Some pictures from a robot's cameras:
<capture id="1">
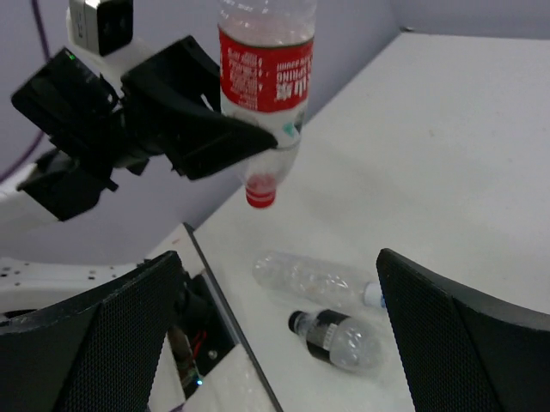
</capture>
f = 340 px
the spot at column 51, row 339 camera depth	7cm
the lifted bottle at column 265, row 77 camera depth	23cm
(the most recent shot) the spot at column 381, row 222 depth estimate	52cm
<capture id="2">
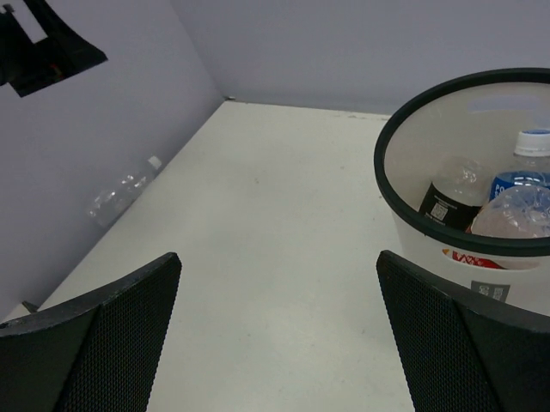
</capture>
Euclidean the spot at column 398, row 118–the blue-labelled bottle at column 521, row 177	14cm
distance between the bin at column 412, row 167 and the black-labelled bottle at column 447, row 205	6cm
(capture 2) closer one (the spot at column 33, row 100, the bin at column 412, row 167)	the bin at column 412, row 167
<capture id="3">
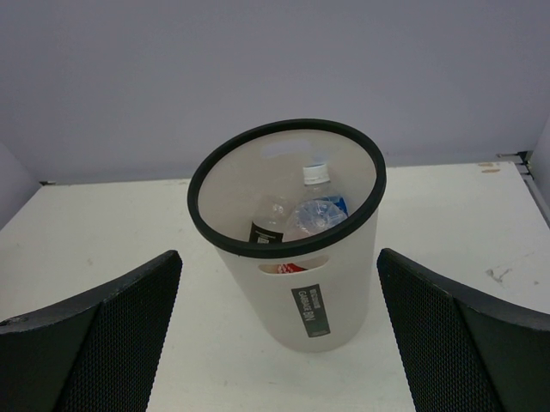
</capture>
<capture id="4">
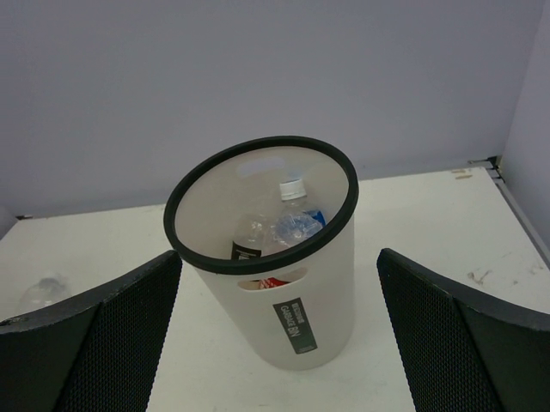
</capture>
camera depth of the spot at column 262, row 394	43cm
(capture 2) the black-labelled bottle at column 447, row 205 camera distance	36cm
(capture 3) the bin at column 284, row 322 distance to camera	38cm
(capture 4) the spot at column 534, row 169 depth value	57cm
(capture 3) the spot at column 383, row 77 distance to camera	58cm
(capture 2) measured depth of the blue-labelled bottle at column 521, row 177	33cm
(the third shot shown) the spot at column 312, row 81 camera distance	61cm
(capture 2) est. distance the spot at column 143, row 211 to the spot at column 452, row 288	79cm
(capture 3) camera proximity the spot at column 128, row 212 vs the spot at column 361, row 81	the spot at column 361, row 81
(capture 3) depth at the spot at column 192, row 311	53cm
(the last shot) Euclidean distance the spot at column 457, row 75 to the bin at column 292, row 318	51cm
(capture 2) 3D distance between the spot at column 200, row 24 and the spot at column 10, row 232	64cm
